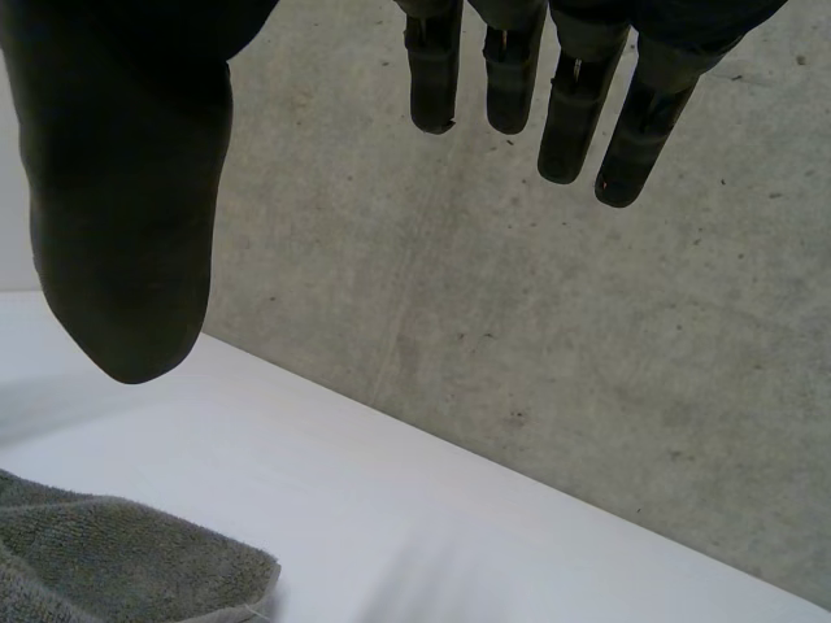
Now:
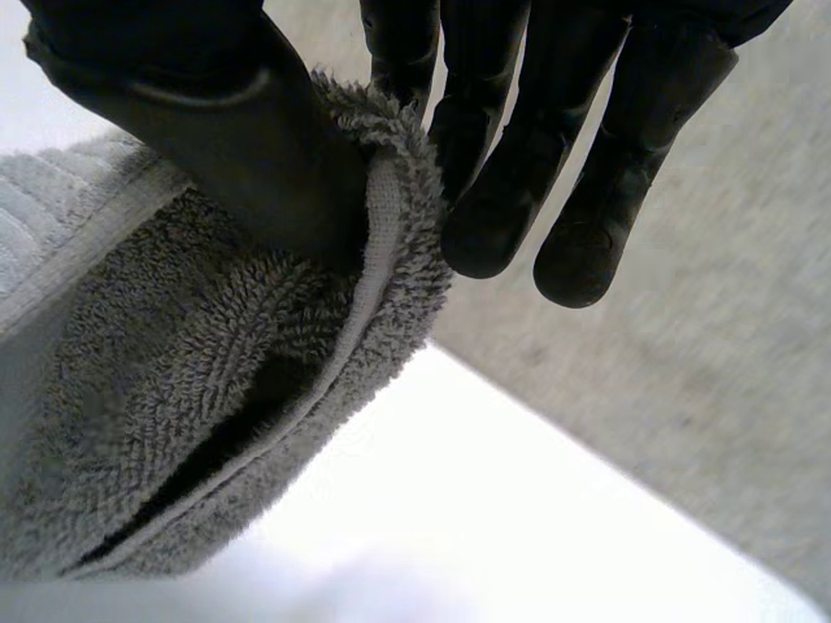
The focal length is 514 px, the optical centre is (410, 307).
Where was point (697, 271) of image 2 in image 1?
[653, 312]
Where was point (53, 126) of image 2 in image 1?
out of view
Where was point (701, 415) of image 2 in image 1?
[687, 447]
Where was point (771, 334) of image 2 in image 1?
[730, 358]
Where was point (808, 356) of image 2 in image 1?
[766, 372]
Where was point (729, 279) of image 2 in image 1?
[681, 314]
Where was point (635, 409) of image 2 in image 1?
[624, 454]
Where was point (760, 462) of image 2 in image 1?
[750, 482]
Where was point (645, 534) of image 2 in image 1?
[669, 579]
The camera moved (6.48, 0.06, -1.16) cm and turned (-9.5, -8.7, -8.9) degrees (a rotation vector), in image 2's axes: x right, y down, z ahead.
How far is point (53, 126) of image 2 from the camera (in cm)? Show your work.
Match in image 1: out of view, so can't triangulate
Depth ≈ 78.0 cm
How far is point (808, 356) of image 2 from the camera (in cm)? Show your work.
Match in image 1: (766, 372)
Lens distortion: small
Without the rotation = (766, 372) rotated by (9.5, 8.7, 8.9) degrees = (878, 356)
Disparity in x = 878 − 808 = 70 px
Pixels from centre = 878 − 410 = 468 px
Depth = (focal length × move right − pixels from centre × move ahead) ÷ disparity = (514 × 6.48 − 468 × (-1.16)) ÷ 70 = (3330.72 − (-542.88)) ÷ 70 = 3873.6 ÷ 70 = 55.3 cm
